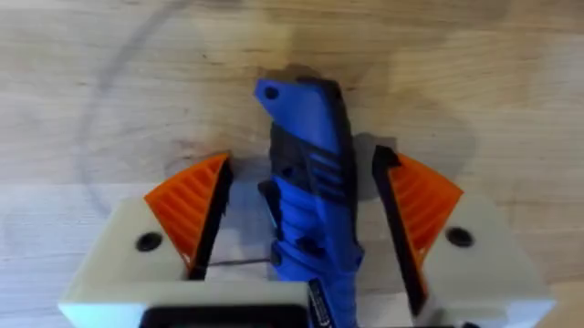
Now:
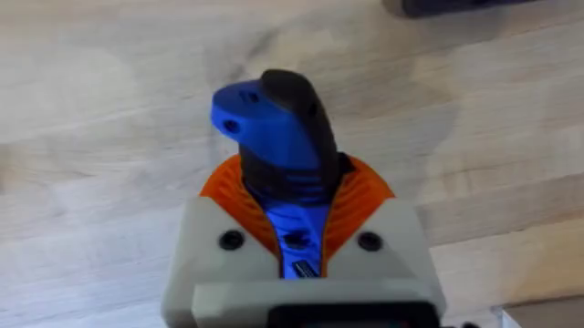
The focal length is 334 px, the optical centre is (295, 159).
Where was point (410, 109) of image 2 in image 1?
[470, 106]
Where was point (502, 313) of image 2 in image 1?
out of view
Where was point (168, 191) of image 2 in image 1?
[74, 156]
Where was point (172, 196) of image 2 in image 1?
[81, 164]
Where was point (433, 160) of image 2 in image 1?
[478, 182]
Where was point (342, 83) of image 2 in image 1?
[390, 43]
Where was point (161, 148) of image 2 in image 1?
[72, 80]
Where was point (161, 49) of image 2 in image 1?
out of view
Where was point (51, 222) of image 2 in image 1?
out of view
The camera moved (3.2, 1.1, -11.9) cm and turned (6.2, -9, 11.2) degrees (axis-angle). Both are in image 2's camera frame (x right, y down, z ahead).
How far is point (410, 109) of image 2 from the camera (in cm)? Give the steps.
In image 1: (470, 106)
Lens distortion: small
Without the rotation = (470, 106) rotated by (-6.2, 9, -11.2) degrees = (527, 98)
Parallax in x = 527 - 410 = 117 px
Pixels from centre = 527 - 295 = 232 px
Depth = (focal length · move right - pixels from centre · move ahead) / parallax = (334 · 3.2 - 232 · (-11.9)) / 117 = (1068.8 - (-2760.8)) / 117 = 3829.6 / 117 = 32.7 cm
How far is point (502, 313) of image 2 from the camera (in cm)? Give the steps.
In image 1: out of view, so can't triangulate
Depth ≈ 35.6 cm
